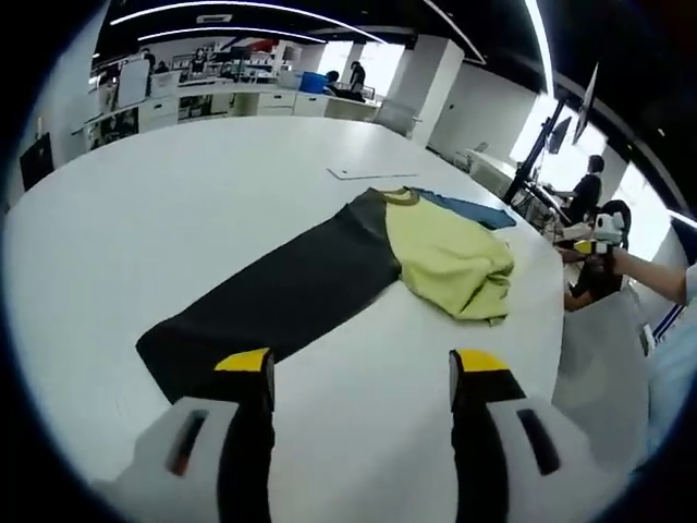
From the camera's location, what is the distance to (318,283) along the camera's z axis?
0.810ft

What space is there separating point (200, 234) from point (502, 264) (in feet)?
1.484

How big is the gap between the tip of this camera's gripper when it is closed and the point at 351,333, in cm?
9.8

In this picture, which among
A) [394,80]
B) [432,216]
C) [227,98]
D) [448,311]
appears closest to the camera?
[448,311]

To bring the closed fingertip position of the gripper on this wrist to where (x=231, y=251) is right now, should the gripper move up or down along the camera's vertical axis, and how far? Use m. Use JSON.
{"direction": "up", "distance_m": 0.056}

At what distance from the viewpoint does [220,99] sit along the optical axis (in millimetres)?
3012

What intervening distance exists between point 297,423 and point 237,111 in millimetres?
3037

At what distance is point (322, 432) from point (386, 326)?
129mm

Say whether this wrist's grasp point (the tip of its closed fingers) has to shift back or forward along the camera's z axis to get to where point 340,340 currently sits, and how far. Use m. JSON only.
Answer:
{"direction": "forward", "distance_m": 0.086}

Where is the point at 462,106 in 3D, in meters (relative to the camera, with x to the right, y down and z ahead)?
(2.301, -3.338, 3.958)

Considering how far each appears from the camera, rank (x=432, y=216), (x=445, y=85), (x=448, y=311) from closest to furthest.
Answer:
1. (x=448, y=311)
2. (x=432, y=216)
3. (x=445, y=85)

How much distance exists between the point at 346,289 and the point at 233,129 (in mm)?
662

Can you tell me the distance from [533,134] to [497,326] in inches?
202.32

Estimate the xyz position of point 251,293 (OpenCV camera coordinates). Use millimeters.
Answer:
(-109, 38, 211)

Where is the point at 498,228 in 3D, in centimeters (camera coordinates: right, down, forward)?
(39.3, -7.8, 56.2)

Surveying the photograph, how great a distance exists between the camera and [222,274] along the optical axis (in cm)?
21.7

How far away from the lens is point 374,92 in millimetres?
3833

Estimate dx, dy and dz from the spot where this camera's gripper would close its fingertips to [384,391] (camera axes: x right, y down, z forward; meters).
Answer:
(0.026, 0.073, 0.058)

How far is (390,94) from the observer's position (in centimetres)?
403.9

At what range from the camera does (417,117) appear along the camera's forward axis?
3.666m

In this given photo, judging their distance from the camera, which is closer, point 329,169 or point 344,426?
point 344,426

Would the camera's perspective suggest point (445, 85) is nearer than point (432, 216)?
No

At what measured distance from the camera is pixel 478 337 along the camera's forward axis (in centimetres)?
25.9

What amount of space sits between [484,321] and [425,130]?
4.703m

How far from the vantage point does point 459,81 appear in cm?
373.2

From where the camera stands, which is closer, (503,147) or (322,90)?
(322,90)

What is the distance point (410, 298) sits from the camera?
0.277 meters
